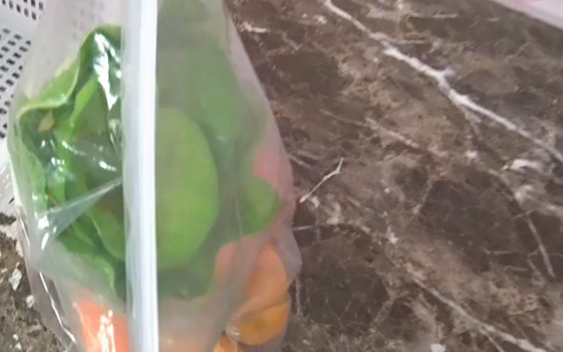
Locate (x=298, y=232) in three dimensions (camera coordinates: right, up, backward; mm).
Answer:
(9, -40, -396)

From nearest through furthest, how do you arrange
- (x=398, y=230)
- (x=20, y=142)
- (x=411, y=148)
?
(x=20, y=142)
(x=398, y=230)
(x=411, y=148)

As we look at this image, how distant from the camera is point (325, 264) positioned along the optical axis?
388mm

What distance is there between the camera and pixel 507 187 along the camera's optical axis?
17.85 inches

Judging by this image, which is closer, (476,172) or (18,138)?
(18,138)

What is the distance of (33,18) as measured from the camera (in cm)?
41.9

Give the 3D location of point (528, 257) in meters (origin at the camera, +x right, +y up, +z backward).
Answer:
(0.169, -0.054, -0.426)

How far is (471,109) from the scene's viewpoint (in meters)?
0.487

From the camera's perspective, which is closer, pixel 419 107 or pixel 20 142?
pixel 20 142

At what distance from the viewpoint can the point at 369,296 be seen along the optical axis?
0.384 metres

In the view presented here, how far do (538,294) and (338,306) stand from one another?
0.141m

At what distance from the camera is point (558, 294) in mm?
416

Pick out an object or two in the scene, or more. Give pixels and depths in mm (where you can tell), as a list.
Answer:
- bench (490, 237): 428 mm
- lettuce (188, 179)
- zipper (147, 17)

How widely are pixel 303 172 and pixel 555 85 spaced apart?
248 millimetres

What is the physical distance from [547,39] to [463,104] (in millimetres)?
122

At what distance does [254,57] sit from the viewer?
1.557ft

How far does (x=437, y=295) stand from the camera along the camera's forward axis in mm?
395

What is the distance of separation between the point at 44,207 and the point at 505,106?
439mm
